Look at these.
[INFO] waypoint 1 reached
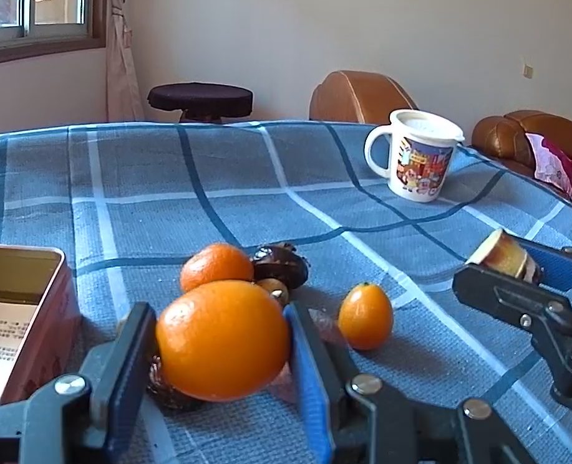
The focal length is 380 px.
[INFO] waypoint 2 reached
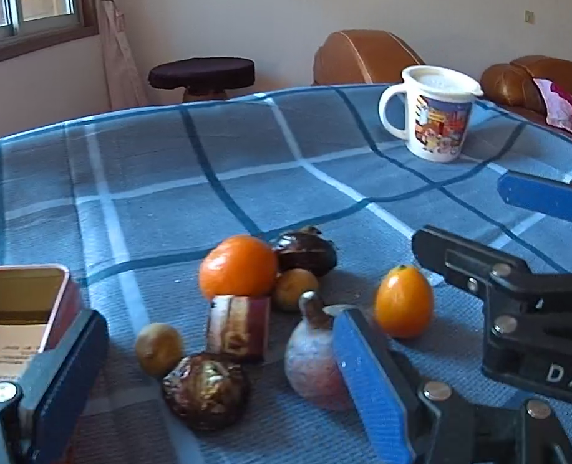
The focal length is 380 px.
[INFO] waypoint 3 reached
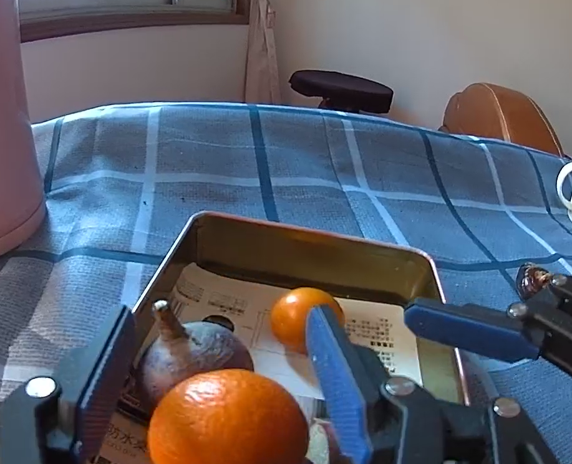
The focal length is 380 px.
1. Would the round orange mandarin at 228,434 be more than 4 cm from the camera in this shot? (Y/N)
Y
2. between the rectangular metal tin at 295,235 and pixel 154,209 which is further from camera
Pixel 154,209
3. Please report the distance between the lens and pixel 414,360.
Approximately 20.9 cm
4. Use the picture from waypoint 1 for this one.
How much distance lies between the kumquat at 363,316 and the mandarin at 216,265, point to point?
Approximately 9.5 cm
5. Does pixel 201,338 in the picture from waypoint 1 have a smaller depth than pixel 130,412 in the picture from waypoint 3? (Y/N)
Y
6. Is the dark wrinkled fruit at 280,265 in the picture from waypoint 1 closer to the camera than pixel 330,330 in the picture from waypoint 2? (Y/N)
N
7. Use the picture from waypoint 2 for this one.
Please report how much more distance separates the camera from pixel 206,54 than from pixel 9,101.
Approximately 103.6 cm
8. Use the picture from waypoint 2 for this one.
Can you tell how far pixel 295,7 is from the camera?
Approximately 210.1 cm
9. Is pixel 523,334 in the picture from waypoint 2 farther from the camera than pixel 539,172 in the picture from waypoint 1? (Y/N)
N
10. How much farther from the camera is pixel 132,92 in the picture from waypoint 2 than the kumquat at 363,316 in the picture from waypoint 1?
189.0 cm
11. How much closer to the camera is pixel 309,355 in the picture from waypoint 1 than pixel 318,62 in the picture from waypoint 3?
228.6 cm
